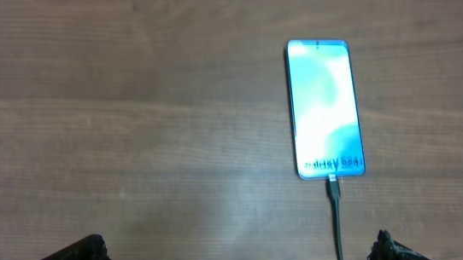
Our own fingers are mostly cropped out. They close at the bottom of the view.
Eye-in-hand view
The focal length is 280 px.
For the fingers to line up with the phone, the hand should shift 0.088 meters to the right.
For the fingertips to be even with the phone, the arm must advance 0.243 meters.
